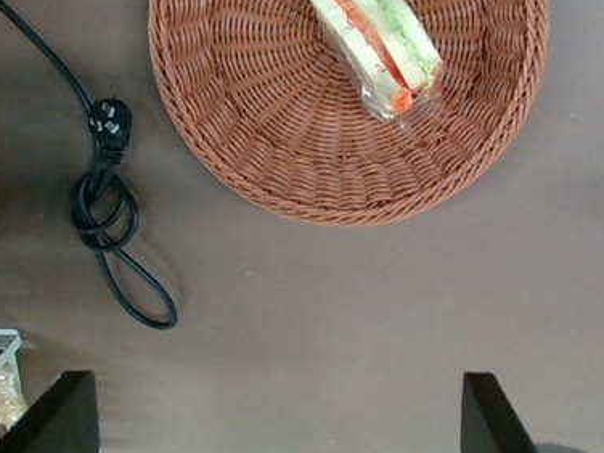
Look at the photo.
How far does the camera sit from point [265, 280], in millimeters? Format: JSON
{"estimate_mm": 596}
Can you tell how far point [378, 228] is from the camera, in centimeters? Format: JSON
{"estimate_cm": 56.6}
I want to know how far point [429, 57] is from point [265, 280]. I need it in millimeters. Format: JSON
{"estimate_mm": 285}
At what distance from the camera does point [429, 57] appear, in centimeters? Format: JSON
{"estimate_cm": 38.9}
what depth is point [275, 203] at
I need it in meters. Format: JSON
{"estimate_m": 0.505}
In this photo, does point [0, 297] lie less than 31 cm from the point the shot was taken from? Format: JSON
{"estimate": false}
